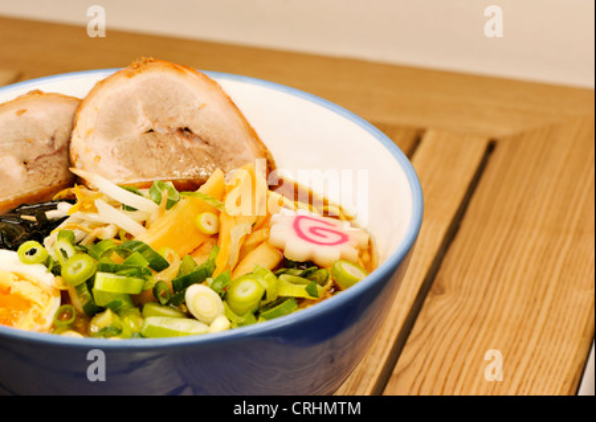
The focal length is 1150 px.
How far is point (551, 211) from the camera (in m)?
0.571
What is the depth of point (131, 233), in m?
0.434
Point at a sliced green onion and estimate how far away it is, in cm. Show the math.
Pixel: (171, 327)
Edges: (141, 330), (208, 327)
Span in pixels = √((208 - 141)² + (330 - 327)²) = 67 px
Physical span ≈ 2.2 cm
Depth = focal length · physical span / span in pixels = 1150 · 2.2 / 67 = 37.8 cm
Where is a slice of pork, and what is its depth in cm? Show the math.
Pixel: (160, 127)
Edges: (76, 122), (258, 138)
Span in pixels = √((258 - 76)² + (138 - 122)²) = 183 px
Physical span ≈ 8.0 cm
Depth = focal length · physical span / span in pixels = 1150 · 8.0 / 183 = 50.3 cm
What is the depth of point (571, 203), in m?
0.577
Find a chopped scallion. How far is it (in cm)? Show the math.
Pixel: (204, 303)
Edges: (188, 287), (216, 316)
Span in pixels = √((216 - 188)² + (316 - 287)²) = 40 px
Physical span ≈ 1.4 cm
Depth = focal length · physical span / span in pixels = 1150 · 1.4 / 40 = 40.2 cm
